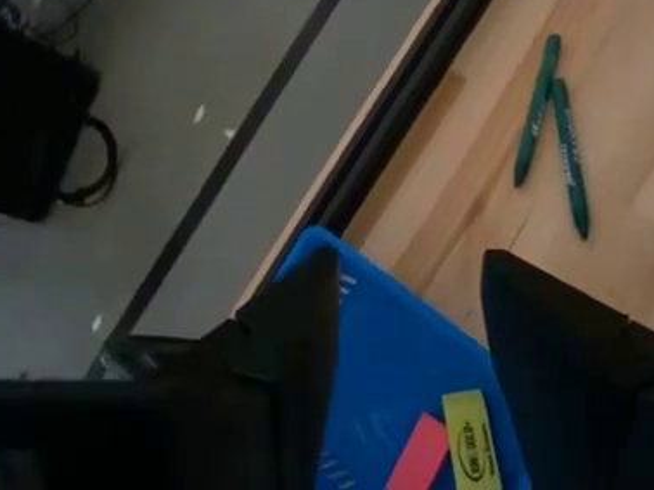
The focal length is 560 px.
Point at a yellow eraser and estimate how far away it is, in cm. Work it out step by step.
Pixel: (464, 404)
Edges: (450, 446), (492, 437)
Size in the image = √((492 - 450)² + (446 - 437)²) = 43 px
Real size ≈ 2.0 cm
Distance = focal length · real size / size in the image = 560 · 2.0 / 43 = 26.0 cm
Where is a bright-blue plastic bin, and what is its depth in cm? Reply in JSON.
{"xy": [410, 359], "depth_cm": 29.6}
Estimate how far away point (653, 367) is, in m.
0.062
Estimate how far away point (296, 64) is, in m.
1.635
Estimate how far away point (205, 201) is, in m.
1.650
